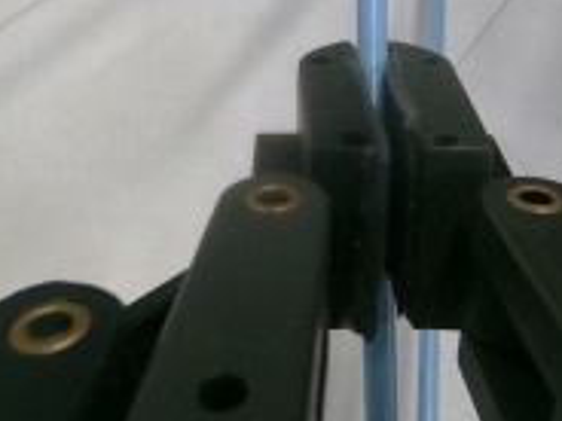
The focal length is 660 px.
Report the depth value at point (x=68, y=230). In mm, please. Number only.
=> 141
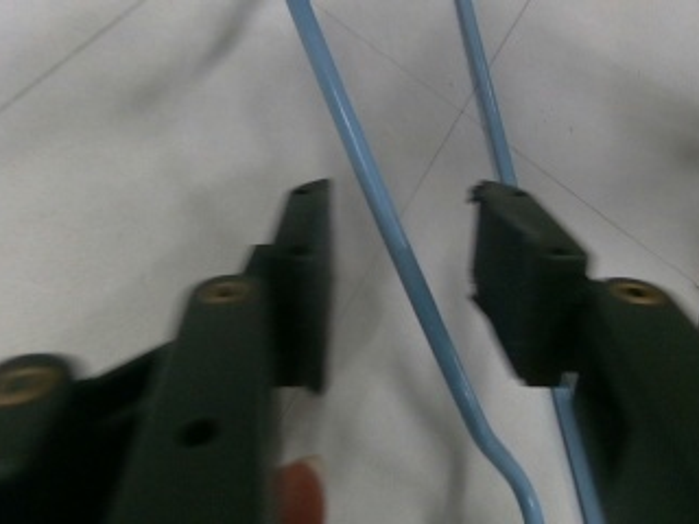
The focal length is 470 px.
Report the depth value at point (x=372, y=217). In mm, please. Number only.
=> 127
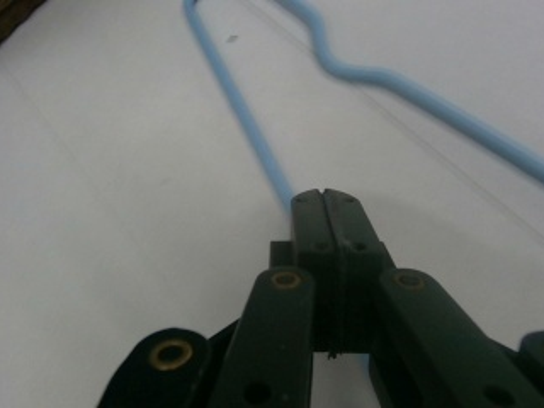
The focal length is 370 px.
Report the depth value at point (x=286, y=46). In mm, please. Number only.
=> 133
